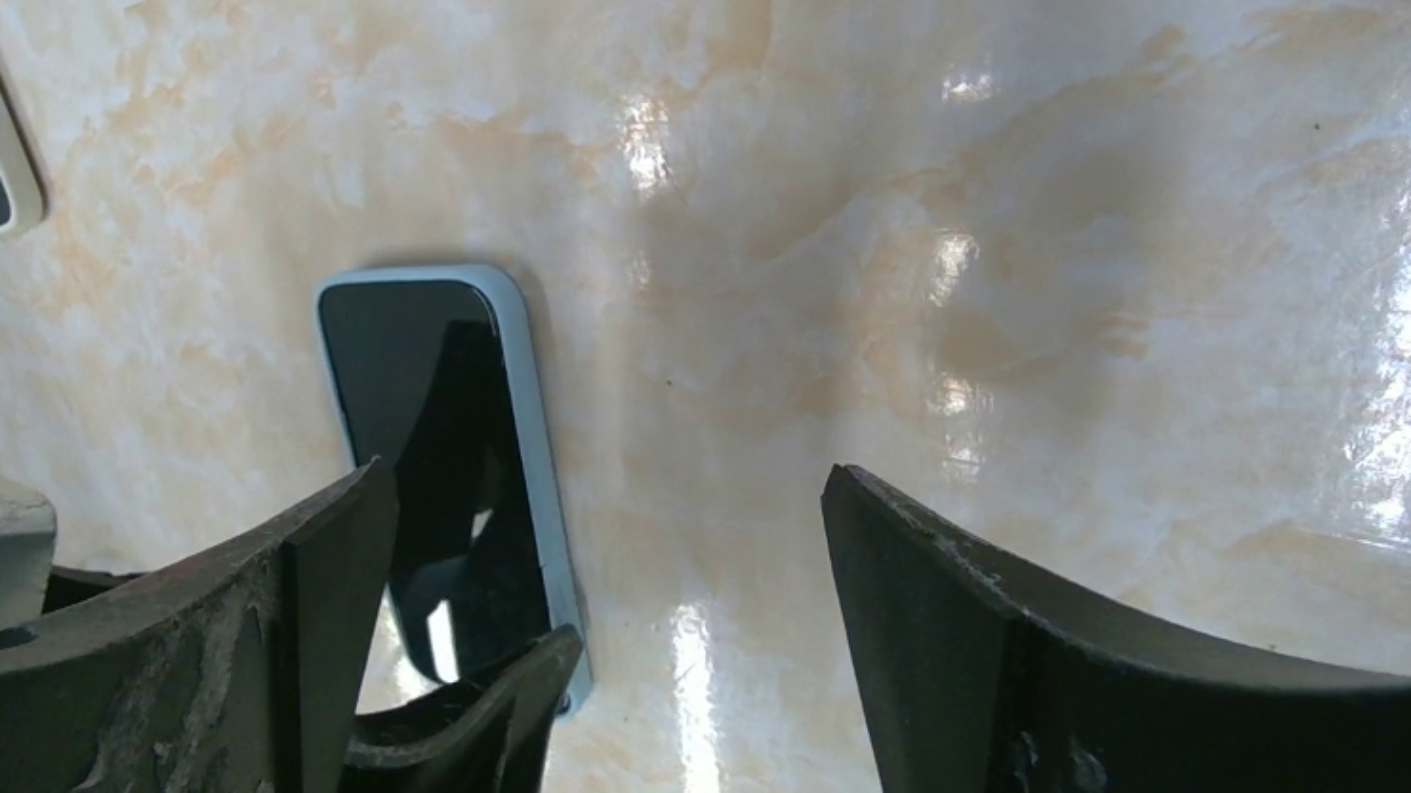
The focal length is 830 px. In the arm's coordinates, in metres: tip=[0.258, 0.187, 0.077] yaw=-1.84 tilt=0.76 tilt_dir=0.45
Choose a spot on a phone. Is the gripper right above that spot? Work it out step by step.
Phone: pixel (420, 325)
Going straight down, the gripper lands at: (755, 380)
Offset right in the picture ≈ -0.100 m
Offset up in the picture ≈ 0.001 m
Picture right, in the arm's axes = (cos(yaw), sin(yaw)) = (cos(-1.84), sin(-1.84)) = (-0.266, -0.964)
Picture up, in the arm's axes = (-sin(yaw), cos(yaw)) = (0.964, -0.266)
Move = offset right × picture right + offset up × picture up = -0.100 × (-0.266, -0.964) + 0.001 × (0.964, -0.266) = (0.028, 0.096) m
New position = tip + move = (0.258, 0.187) + (0.028, 0.096) = (0.286, 0.283) m
Length of the move = √(0.028² + 0.096²) = 0.100 m
Lined up (within 0.02 m)? 0.100 ≥ 0.02, so no
